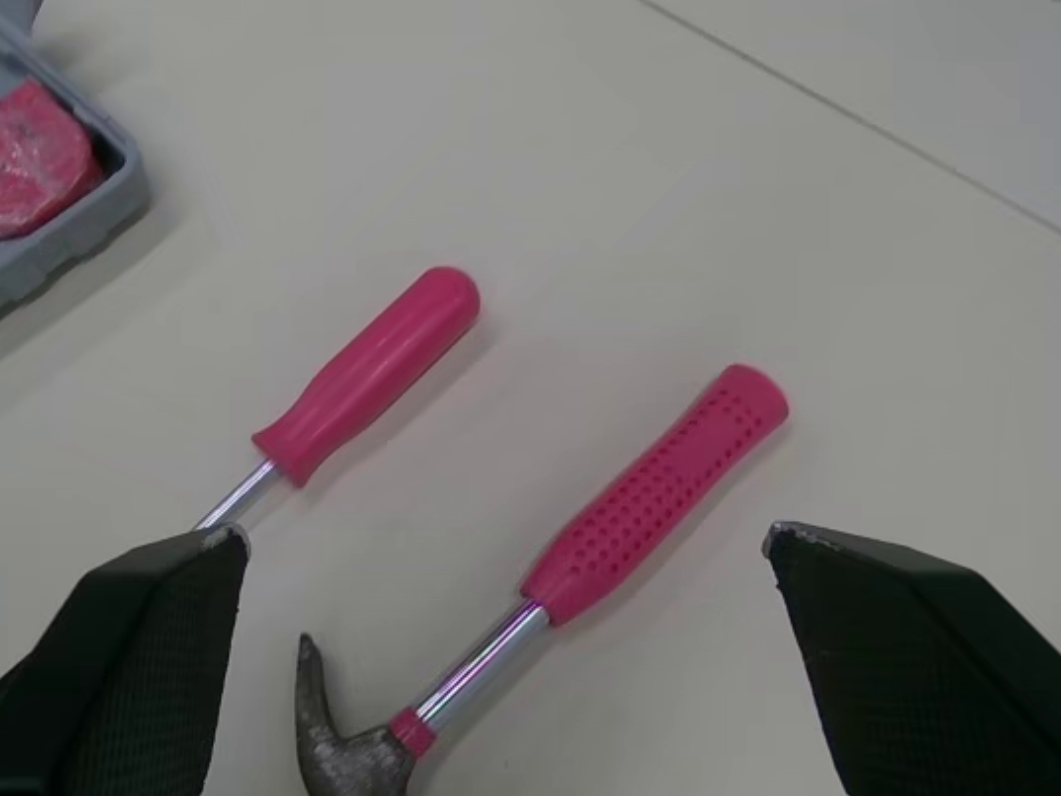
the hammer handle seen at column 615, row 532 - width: 0.8 inches
